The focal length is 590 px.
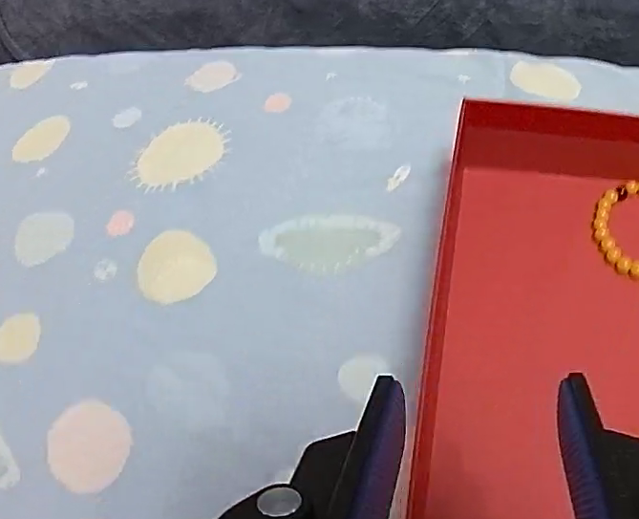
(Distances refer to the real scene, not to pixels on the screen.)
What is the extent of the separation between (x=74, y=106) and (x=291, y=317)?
284 millimetres

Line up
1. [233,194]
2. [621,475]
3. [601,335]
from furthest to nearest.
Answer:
[233,194]
[601,335]
[621,475]

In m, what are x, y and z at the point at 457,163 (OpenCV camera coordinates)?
(0.065, -0.046, 0.271)

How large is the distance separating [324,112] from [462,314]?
0.178 m

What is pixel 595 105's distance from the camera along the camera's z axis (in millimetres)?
348

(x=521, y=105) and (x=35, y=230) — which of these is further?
(x=35, y=230)

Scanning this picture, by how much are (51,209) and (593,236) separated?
33.2cm

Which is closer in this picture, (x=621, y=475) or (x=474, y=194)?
(x=621, y=475)

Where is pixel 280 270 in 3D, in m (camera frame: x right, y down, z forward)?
(-0.020, 0.005, 0.303)

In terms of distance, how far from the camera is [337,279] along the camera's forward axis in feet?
0.961

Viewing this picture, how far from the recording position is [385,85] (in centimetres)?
38.9

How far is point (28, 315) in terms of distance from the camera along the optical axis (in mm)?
309

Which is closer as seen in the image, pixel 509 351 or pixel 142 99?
pixel 509 351

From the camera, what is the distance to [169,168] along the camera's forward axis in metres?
0.366

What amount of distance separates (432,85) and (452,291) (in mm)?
169

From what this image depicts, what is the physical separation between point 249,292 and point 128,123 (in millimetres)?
189

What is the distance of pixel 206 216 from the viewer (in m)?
0.334

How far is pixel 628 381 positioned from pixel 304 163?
219 millimetres

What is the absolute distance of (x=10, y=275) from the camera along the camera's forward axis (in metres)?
0.331

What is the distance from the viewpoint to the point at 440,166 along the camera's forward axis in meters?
0.332

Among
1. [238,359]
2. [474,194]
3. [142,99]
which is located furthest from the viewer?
[142,99]

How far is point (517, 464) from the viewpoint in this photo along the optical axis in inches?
8.60

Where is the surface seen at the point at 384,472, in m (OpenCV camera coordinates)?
(0.010, 0.037, 0.097)
